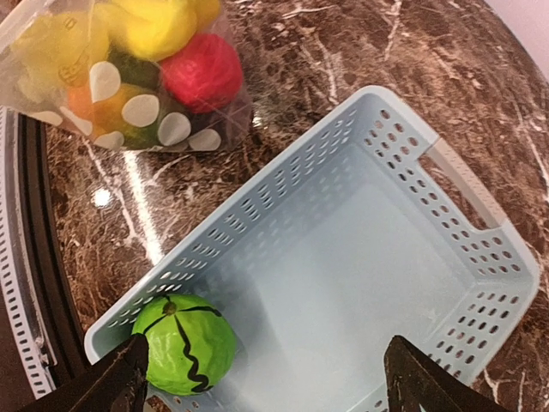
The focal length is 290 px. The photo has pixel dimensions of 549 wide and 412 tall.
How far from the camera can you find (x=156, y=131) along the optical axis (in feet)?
0.70

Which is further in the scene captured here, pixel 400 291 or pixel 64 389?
pixel 400 291

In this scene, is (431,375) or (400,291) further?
(400,291)

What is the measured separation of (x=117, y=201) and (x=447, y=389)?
303mm

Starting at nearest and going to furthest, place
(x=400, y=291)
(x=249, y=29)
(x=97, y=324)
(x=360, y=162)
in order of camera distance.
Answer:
(x=97, y=324) → (x=400, y=291) → (x=360, y=162) → (x=249, y=29)

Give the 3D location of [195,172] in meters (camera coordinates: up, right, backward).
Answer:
(0.033, -0.069, -0.277)

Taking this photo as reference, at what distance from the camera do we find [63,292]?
26.1cm

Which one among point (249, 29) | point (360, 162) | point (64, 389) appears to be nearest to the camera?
point (64, 389)

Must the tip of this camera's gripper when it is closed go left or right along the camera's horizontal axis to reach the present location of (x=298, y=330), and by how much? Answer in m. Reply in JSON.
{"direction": "right", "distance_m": 0.028}

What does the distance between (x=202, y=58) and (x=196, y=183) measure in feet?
0.38

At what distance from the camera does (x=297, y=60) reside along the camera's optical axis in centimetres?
29.7

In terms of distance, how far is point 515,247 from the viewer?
6.30 inches

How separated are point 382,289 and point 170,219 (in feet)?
0.68

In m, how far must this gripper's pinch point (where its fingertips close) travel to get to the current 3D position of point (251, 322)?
0.16

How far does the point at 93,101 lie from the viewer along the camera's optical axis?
0.16m

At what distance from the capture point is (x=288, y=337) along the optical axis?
23.9cm

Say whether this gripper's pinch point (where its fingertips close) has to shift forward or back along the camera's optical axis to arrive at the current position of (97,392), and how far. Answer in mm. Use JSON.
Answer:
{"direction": "back", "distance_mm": 35}

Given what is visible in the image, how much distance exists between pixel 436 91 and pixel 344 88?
112 mm

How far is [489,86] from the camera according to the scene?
0.28 m

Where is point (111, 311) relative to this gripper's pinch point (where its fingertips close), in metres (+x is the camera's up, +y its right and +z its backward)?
(-0.019, -0.105, -0.079)

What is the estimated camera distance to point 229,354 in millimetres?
192

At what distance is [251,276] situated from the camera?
0.25 metres

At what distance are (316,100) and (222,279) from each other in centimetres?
19.7

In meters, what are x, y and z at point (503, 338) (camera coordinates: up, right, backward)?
(-0.094, 0.169, -0.148)

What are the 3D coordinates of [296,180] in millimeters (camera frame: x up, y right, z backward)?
(22, 25, -243)

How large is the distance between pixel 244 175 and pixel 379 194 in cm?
12.8

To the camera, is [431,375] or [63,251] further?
[63,251]
